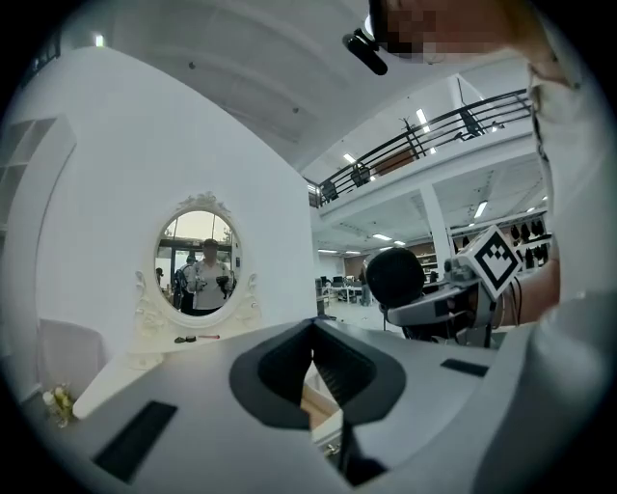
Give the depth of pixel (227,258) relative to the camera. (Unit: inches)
Estimated at 30.1 in.
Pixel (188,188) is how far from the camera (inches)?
About 24.4 in from the camera.
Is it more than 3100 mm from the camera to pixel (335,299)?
Yes
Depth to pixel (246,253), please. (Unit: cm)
The camera is 80.9 cm from pixel (246,253).
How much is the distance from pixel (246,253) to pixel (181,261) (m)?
The distance is about 0.355 m.
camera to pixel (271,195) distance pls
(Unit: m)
It's about 1.012 m away.
